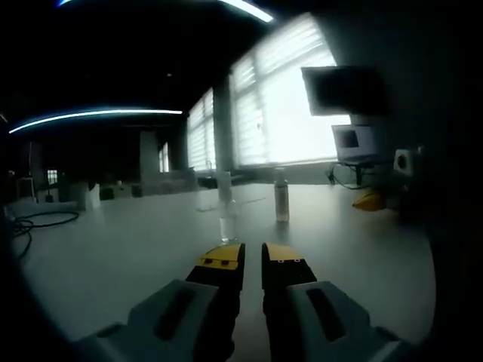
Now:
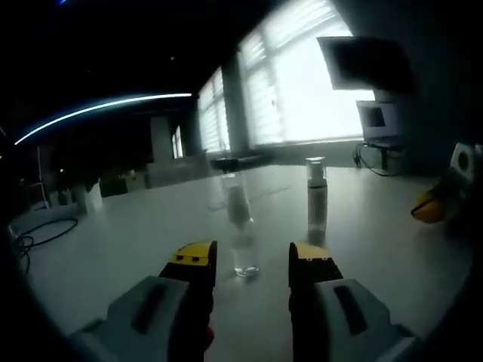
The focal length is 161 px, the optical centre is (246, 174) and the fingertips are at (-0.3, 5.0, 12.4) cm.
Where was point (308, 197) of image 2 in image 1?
[274, 196]
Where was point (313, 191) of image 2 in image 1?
[279, 190]
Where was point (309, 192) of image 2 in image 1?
[276, 191]
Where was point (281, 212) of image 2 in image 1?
[257, 216]
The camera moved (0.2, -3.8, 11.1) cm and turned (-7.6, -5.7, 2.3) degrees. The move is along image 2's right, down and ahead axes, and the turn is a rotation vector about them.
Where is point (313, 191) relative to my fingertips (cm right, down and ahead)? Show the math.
In image 1: (279, 190)
Lens distortion: small
Corrected for the turn = (279, 190) rotated by (7.6, 5.7, -2.3) degrees = (296, 167)
Disparity in y = 167 - 191 = -24 px
Pixels from centre = 167 - 174 = -7 px
Depth = (focal length * move down - pixels from centre * move ahead) / disparity = (161 * (-3.8) - (-7) * 11.1) / (-24) = (-611.8 - (-77.7)) / (-24) = -534.1 / (-24) = 22.3 cm
Right of the camera ≈ 9.9 cm
Down from the camera ≈ 2.5 cm
From the fingertips = (right, down, depth) - fingertips = (9.9, 2.5, 22.3) - (-0.3, 5.0, 12.4) = (10.2, -2.5, 9.9) cm
Between the fingers? no
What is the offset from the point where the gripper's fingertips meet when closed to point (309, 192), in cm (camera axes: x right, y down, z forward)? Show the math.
In image 1: (276, 191)
Lens distortion: small
Corrected for the turn = (276, 191) rotated by (7.6, 5.7, -2.3) degrees = (293, 168)
Disparity in y = 168 - 192 = -24 px
Pixels from centre = 168 - 174 = -6 px
Depth = (focal length * move down - pixels from centre * move ahead) / disparity = (161 * (-3.8) - (-6) * 11.1) / (-24) = (-611.8 - (-66.6)) / (-24) = -545.2 / (-24) = 22.7 cm
Right of the camera ≈ 9.5 cm
Down from the camera ≈ 2.8 cm
From the fingertips = (right, down, depth) - fingertips = (9.5, 2.8, 22.7) - (-0.3, 5.0, 12.4) = (9.8, -2.2, 10.3) cm
Between the fingers? no
